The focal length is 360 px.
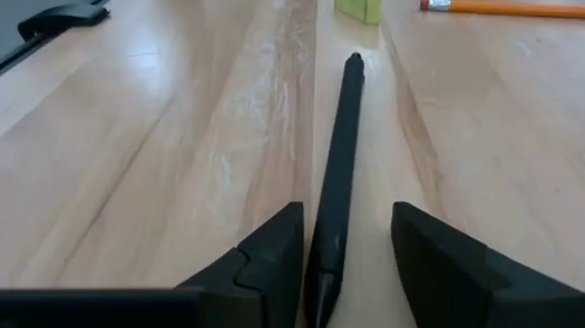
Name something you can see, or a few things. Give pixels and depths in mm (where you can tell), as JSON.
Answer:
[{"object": "pen", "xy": [339, 130]}, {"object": "small yellow-green block", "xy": [358, 0], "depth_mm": 236}]

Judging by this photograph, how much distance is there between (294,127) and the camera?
0.146m

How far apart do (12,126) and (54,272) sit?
0.097 metres

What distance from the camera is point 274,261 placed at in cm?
6.8

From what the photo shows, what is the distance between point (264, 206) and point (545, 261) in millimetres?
85

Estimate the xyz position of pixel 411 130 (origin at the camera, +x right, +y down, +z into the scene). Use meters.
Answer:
(0.050, -0.014, 0.148)

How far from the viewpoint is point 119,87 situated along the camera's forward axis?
0.630 ft

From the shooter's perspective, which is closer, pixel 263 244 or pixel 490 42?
pixel 263 244

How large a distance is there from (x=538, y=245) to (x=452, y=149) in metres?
0.047

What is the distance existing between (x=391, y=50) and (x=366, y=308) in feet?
0.530

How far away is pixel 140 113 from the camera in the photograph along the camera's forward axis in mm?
172

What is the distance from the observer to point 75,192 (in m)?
0.135

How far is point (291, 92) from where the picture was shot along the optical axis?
0.544 ft

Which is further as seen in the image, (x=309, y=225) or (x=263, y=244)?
(x=309, y=225)

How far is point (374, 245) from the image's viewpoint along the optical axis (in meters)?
0.101

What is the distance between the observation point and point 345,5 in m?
0.250

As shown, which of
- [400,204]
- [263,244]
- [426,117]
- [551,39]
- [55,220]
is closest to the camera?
[263,244]

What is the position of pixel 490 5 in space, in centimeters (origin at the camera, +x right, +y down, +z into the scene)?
(13.8, -11.1, 23.8)
